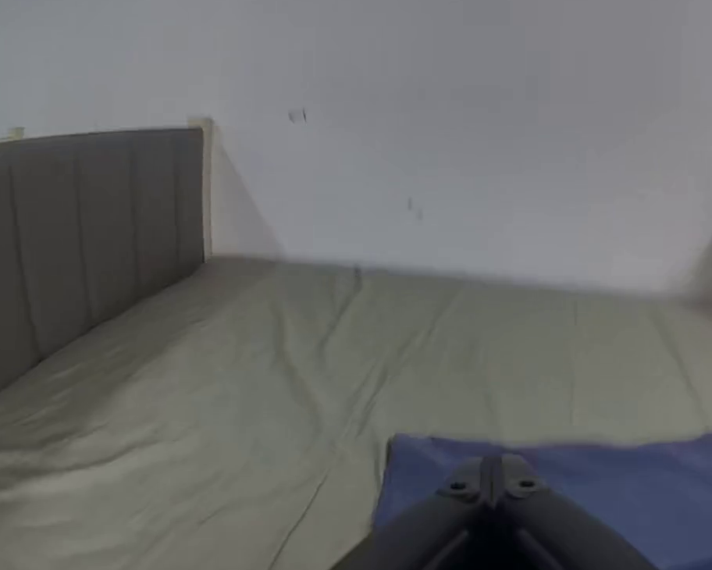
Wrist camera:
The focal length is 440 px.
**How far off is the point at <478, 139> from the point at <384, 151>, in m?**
Approx. 0.243m

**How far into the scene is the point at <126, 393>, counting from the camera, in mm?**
Approx. 608mm

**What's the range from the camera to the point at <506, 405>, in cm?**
Approx. 58.5cm

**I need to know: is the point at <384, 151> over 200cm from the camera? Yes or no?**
No

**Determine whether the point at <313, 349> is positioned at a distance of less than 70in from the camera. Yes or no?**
Yes

